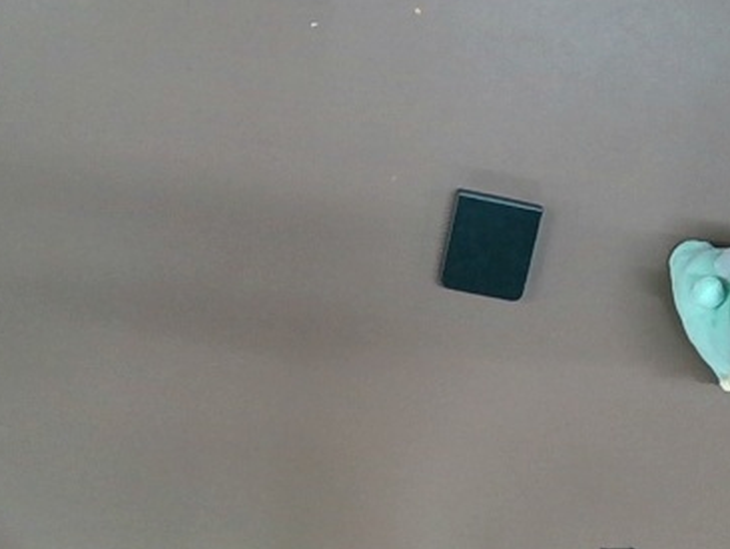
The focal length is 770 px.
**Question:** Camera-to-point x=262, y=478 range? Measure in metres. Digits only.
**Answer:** 0.720

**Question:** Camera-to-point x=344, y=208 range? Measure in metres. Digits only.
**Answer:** 0.654

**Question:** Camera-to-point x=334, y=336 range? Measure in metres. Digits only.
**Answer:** 0.681

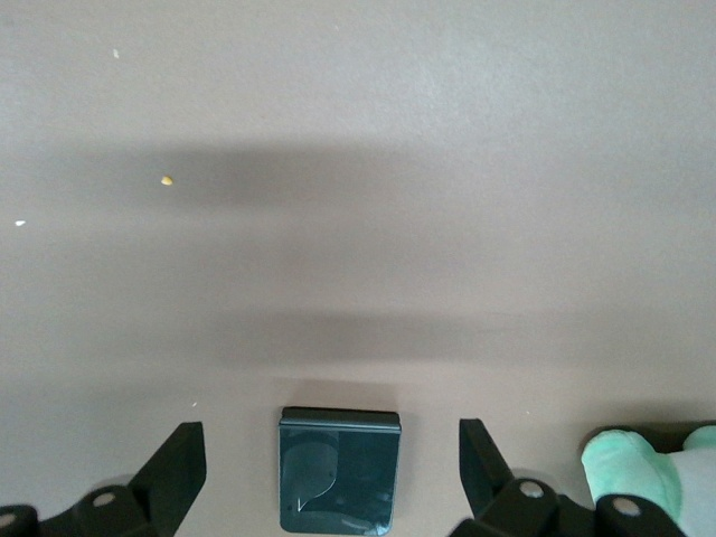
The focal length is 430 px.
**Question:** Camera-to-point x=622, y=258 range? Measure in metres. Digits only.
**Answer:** 0.232

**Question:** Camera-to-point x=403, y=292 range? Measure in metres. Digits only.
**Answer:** 0.238

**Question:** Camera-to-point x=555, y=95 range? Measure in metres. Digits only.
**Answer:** 0.207

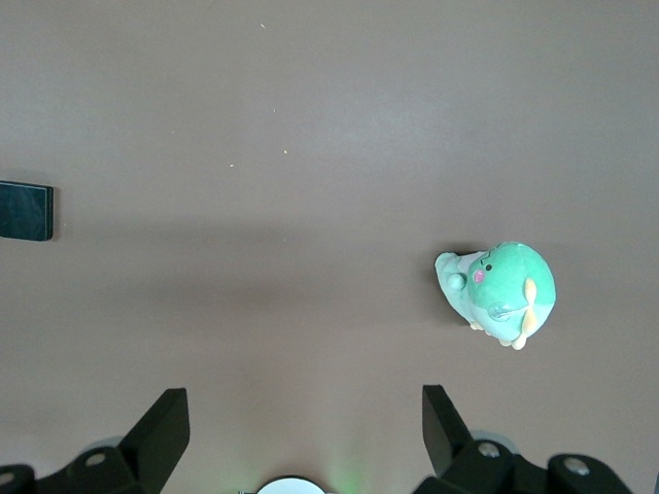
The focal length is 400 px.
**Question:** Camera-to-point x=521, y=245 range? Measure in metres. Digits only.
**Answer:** 0.485

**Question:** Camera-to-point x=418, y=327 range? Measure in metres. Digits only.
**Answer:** 0.658

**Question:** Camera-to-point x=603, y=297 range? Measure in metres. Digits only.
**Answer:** 0.658

